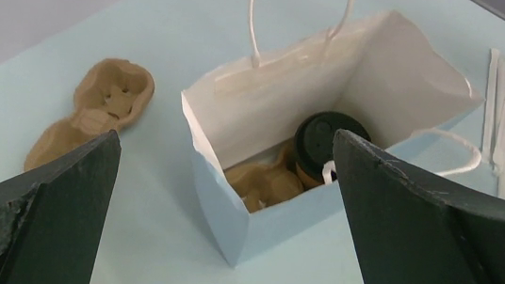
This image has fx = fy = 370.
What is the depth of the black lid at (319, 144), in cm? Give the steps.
Physical span ≈ 8.5 cm
Opposite edges: (298, 163), (352, 117)
Span in pixels = √((352 − 298)² + (163 − 117)²) = 71 px
Depth = focal length × physical span ÷ span in pixels = 370 × 8.5 ÷ 71 = 44.3 cm
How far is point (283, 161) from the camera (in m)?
0.494
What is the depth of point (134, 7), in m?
0.692
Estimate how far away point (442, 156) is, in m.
0.547
